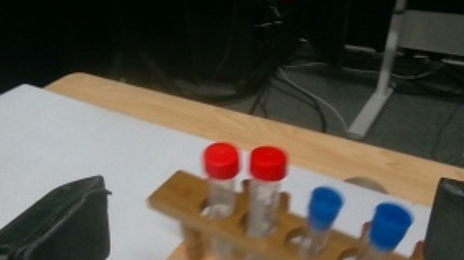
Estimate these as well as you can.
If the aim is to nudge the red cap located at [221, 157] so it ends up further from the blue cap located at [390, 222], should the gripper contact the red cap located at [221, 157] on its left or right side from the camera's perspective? Right.
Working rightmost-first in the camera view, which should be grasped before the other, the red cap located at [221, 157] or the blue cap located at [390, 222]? The blue cap.
